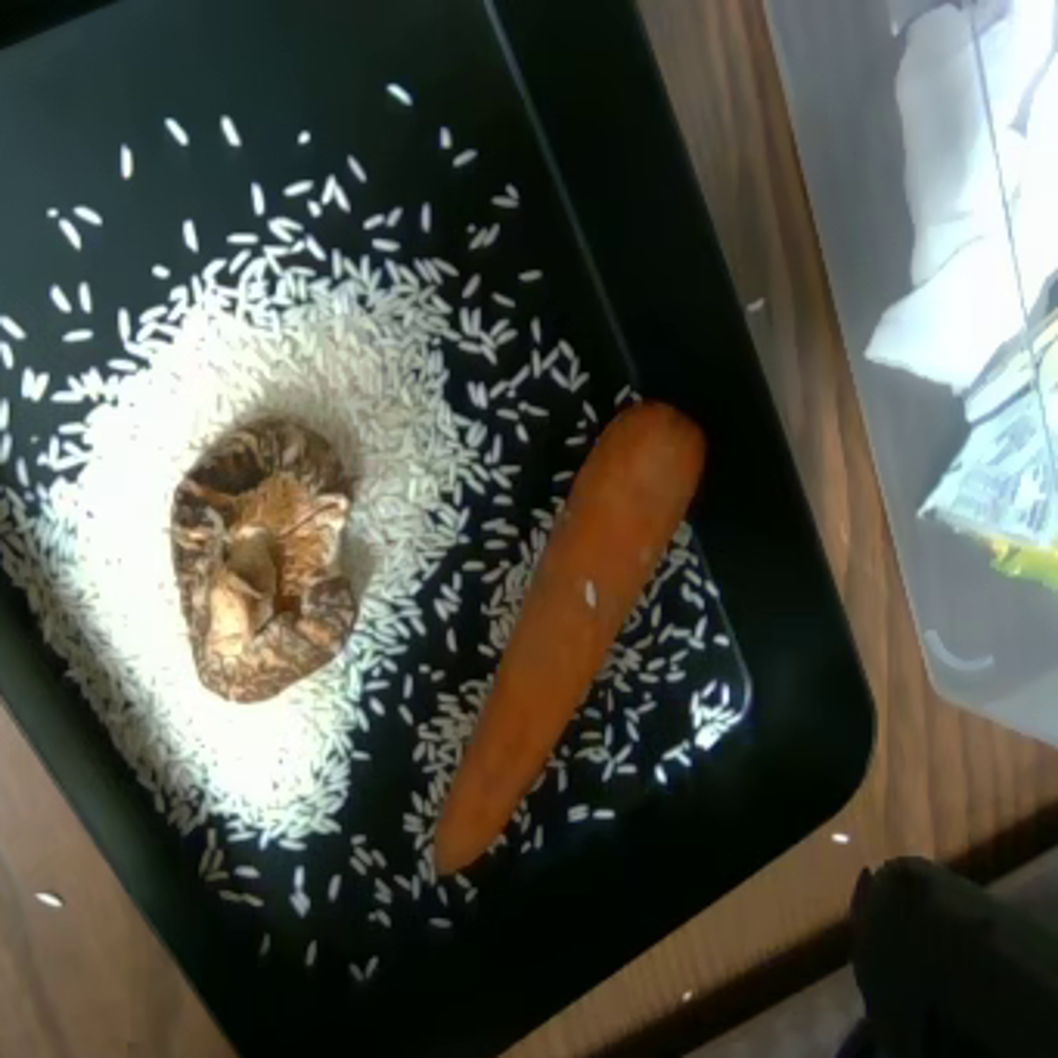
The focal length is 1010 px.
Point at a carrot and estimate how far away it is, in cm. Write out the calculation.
Position in the image: (618, 516)
Endpoints: (441, 873), (673, 409)
Span in the image = sqrt((673 - 441)^2 + (873 - 409)^2) = 519 px
Physical span ≈ 13.6 cm
Distance = focal length * physical span / span in the image = 1010 * 13.6 / 519 = 26.5 cm
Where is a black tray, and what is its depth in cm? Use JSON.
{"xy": [538, 76], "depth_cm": 24.7}
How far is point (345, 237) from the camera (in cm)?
24.2
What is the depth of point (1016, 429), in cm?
25.8
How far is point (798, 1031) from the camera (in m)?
0.335
